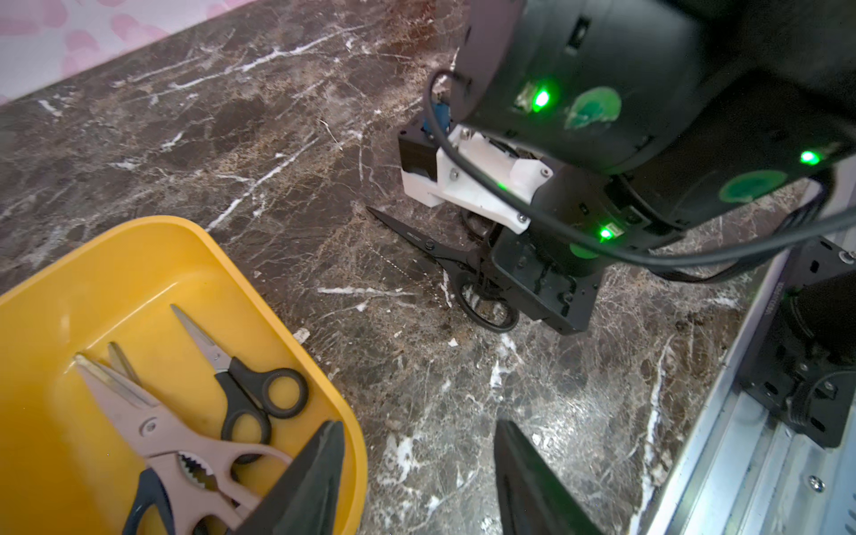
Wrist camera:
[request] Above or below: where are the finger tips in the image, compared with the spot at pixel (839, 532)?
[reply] The finger tips appear above the spot at pixel (839, 532) in the image.
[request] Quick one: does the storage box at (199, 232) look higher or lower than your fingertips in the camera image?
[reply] The storage box at (199, 232) is higher in the camera image.
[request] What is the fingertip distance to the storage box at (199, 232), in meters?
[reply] 0.205 m, roughly.
